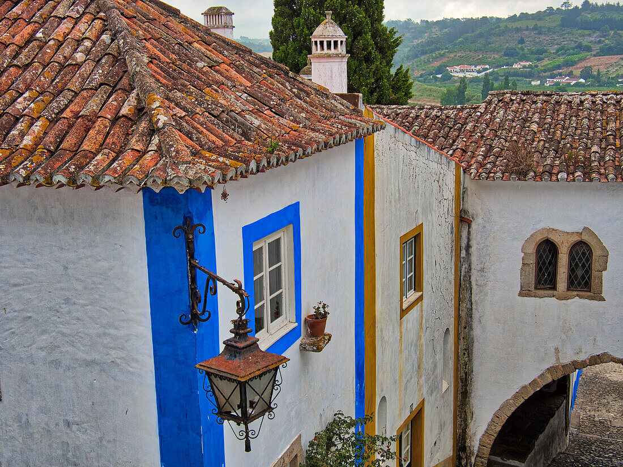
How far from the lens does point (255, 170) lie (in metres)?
4.77

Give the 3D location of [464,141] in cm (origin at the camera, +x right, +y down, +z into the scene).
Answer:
(286, -172, 1228)

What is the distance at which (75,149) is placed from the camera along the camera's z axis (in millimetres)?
4523

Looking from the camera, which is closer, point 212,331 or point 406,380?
point 212,331

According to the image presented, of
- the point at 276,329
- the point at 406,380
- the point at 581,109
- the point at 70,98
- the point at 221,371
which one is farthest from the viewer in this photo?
the point at 581,109

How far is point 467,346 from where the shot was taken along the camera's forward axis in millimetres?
12578

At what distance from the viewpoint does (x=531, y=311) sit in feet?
39.3

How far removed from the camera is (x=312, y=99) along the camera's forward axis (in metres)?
7.39

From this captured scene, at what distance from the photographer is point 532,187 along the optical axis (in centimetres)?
1148

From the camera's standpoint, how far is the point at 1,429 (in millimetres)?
5504

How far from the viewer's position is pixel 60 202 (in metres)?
4.94

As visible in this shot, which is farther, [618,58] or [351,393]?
[618,58]

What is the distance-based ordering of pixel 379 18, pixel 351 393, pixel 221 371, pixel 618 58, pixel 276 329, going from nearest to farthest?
pixel 221 371 < pixel 276 329 < pixel 351 393 < pixel 379 18 < pixel 618 58

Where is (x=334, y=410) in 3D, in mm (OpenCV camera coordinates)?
(268, 2066, 7668)

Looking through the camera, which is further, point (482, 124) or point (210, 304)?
point (482, 124)

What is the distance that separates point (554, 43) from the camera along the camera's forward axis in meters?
78.5

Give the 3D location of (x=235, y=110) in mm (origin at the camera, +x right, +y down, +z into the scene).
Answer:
(-663, -1070, 5711)

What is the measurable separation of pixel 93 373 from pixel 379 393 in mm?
4857

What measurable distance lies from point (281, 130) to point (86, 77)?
1677 mm

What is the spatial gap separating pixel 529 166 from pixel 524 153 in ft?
0.89

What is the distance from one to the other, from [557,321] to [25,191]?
971 centimetres

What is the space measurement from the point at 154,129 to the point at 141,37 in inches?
74.5

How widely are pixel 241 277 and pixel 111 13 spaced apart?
8.89 ft
